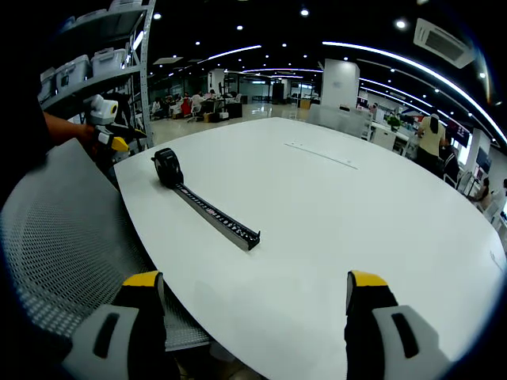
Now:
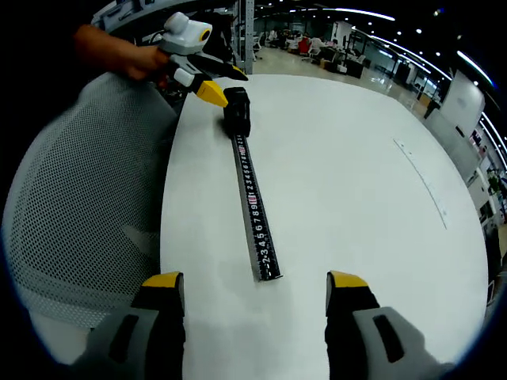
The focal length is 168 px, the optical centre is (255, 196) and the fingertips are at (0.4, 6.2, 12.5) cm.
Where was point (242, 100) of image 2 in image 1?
[172, 156]
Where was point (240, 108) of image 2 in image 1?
[173, 161]
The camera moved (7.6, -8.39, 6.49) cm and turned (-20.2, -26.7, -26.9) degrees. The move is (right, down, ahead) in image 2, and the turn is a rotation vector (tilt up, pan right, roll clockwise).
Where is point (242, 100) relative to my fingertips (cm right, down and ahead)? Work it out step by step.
Match in image 1: (172, 156)
Lens distortion: too large to triangulate
Depth ≈ 25.4 cm
Right of the camera ≈ -2.3 cm
Down from the camera ≈ -16.4 cm
Offset = (right, down, depth) - fingertips = (-2.3, -16.4, 25.4) - (0.4, 6.2, 12.5) = (-2.7, -22.6, 12.9) cm
Between the fingers? no
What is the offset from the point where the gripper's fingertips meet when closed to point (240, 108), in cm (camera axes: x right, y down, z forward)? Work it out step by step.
Match in image 1: (173, 161)
Lens distortion: too large to triangulate
Depth ≈ 25.8 cm
Right of the camera ≈ -2.7 cm
Down from the camera ≈ -15.1 cm
Offset = (right, down, depth) - fingertips = (-2.7, -15.1, 25.8) - (0.4, 6.2, 12.5) = (-3.1, -21.3, 13.3) cm
Between the fingers? no
